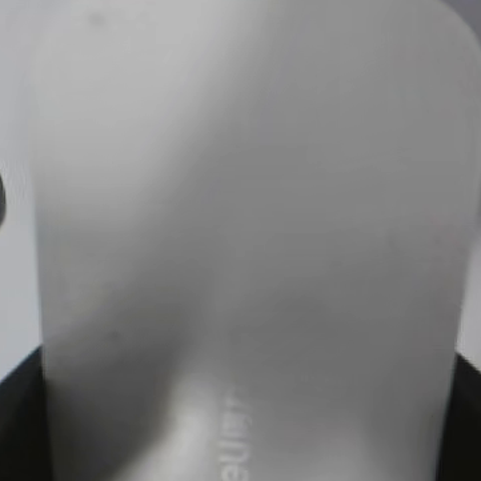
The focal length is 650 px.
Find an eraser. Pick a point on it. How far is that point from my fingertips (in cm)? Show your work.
Where the fingertips would meet: at (237, 380), depth ≈ 12.1 cm
Eraser: at (261, 283), depth ≈ 9.2 cm
Ahead = object depth - fingertip depth = 9.2 - 12.1 = -2.9 cm
Right of the fingertips ≈ 0.4 cm
Down from the fingertips ≈ -2.0 cm
Distance = √(ahead² + right² + down²) = √((-2.9)² + 0.4² + (-2.0)²) = 3.5 cm
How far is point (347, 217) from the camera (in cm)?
8.9
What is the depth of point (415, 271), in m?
0.091
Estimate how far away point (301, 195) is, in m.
0.088
